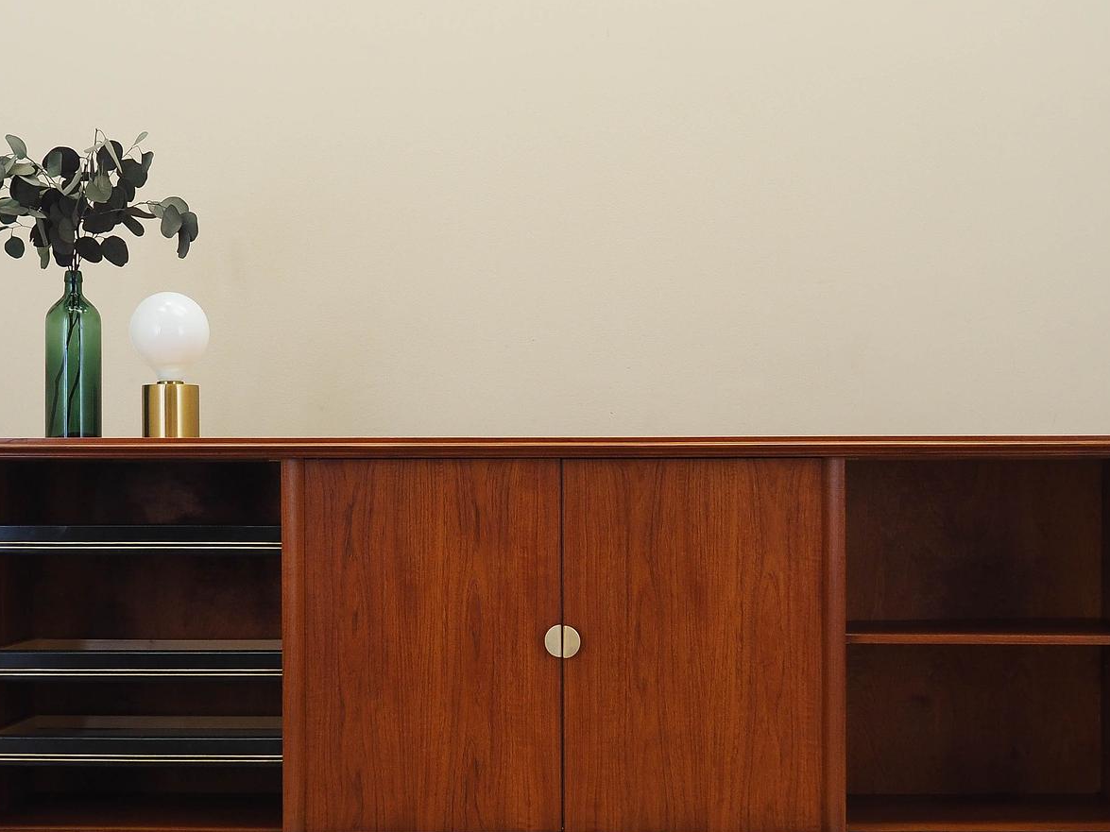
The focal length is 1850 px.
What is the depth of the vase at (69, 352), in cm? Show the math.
Endpoints: (73, 267), (73, 437)
True size: about 26.9 cm
Apparent size = 437 - 267 = 170 px
Depth = focal length * true size / apparent size = 1850 * 26.9 / 170 = 292.7 cm
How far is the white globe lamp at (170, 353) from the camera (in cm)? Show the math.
Endpoints: (168, 292), (168, 437)
True size: about 23.8 cm
Apparent size = 437 - 292 = 145 px
Depth = focal length * true size / apparent size = 1850 * 23.8 / 145 = 303.7 cm
